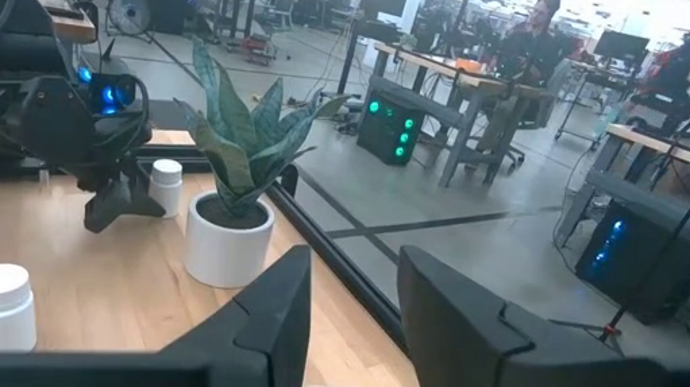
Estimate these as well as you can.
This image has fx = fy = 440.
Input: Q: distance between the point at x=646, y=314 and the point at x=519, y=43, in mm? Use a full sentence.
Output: Measured point to point, the point at x=646, y=314 and the point at x=519, y=43 are 2234 millimeters apart.
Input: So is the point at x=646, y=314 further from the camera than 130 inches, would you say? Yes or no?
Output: no
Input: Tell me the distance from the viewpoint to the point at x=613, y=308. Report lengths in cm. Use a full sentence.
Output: The point at x=613, y=308 has a depth from the camera of 255.3 centimeters.
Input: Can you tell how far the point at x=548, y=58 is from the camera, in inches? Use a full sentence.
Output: The z-distance from the camera to the point at x=548, y=58 is 145.1 inches.
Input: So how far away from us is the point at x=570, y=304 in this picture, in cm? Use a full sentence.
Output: In camera coordinates, the point at x=570, y=304 has a depth of 247.0 centimeters.
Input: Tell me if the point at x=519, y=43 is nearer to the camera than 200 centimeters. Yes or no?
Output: no
